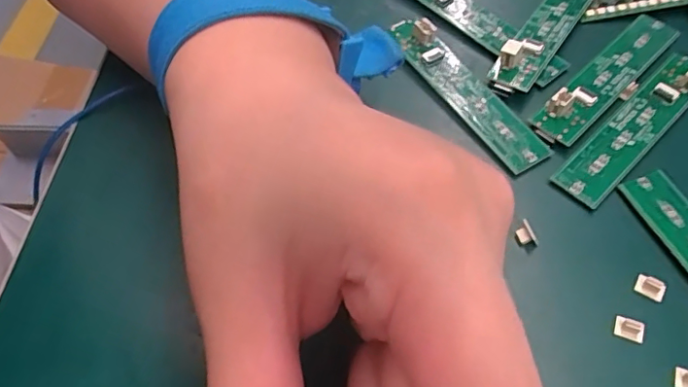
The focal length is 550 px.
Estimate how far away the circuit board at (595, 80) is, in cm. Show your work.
Edge pixels: (660, 21), (544, 138)
Actual span ≈ 6.3 cm
Span in the image = √((660 − 544)² + (138 − 21)²) = 165 px
Depth = focal length × actual span / span in the image = 550 × 6.3 / 165 = 21.0 cm
